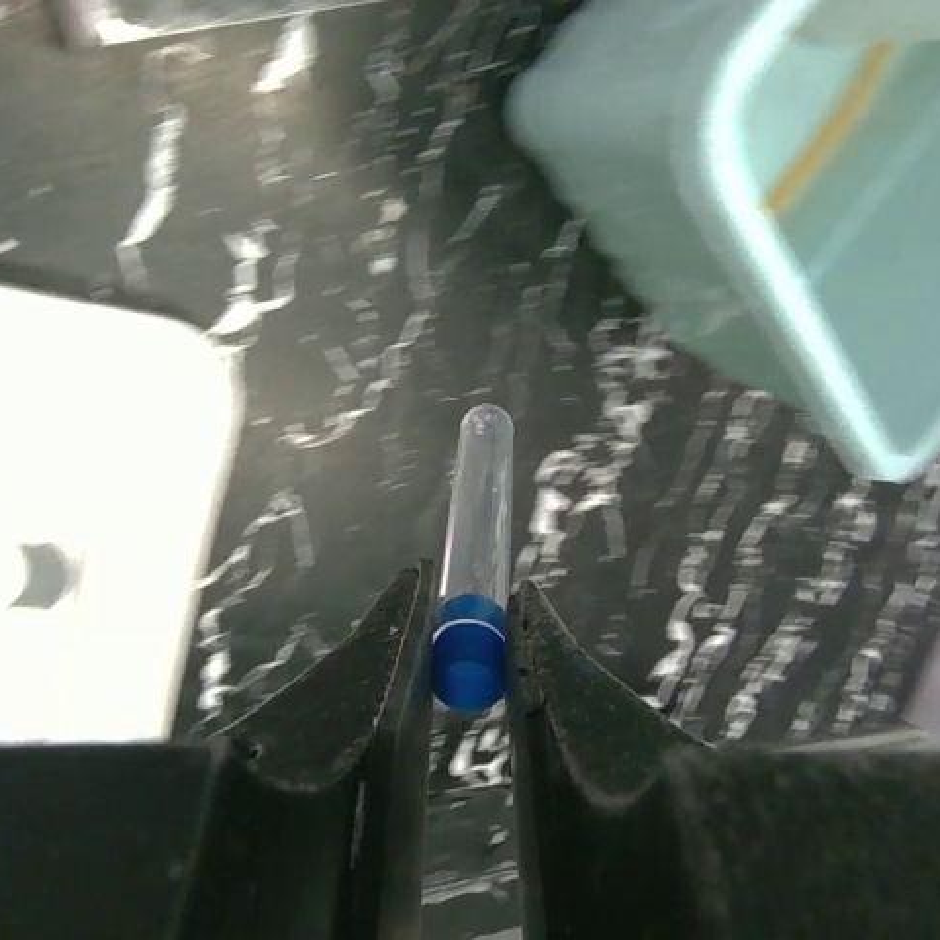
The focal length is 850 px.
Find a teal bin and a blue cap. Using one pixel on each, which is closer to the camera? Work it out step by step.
Teal bin: at (862, 298), depth: about 40.8 cm
Blue cap: at (470, 670), depth: about 13.4 cm
Compare the depths: 13.4 < 40.8
Closer to the camera: blue cap
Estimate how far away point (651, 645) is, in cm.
55.1
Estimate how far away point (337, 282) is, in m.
0.345
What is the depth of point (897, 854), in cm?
3.1
